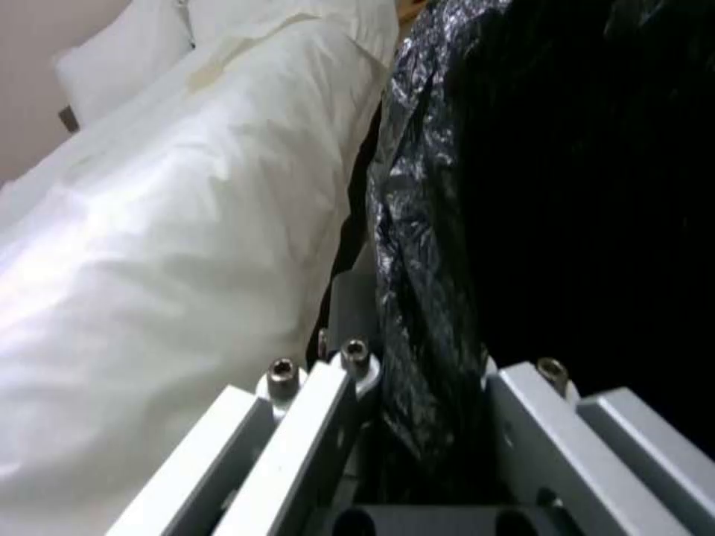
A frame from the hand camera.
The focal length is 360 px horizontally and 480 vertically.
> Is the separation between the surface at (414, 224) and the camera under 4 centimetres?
Nope.
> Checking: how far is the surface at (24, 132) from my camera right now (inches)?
About 72.6 inches from the camera.
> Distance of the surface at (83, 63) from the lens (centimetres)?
The surface at (83, 63) sits about 164.0 centimetres away.
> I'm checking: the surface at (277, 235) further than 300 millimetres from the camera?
Yep.
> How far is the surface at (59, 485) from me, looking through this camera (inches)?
The camera is 8.3 inches from the surface at (59, 485).
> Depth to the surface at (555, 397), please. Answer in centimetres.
Depth: 7.9 centimetres.
